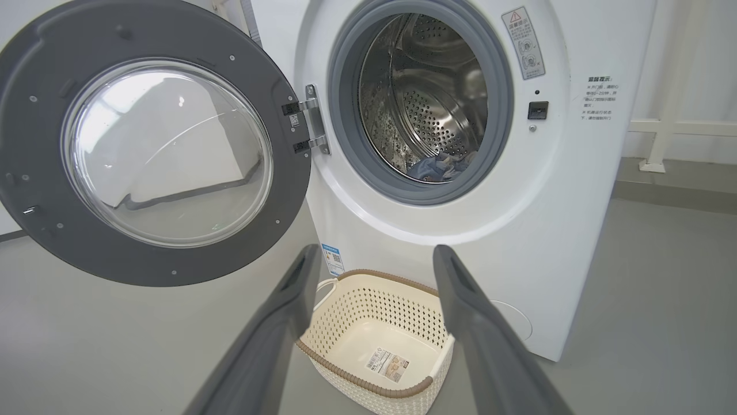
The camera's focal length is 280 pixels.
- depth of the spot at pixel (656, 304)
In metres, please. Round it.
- 0.56 metres
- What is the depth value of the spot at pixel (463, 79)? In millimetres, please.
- 681 millimetres
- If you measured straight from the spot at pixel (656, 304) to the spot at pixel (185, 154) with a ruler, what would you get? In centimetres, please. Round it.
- 93 centimetres
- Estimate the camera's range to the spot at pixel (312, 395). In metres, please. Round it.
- 0.52 metres
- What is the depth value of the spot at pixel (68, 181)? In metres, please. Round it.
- 0.37 metres
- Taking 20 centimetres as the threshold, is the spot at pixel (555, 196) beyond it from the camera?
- yes
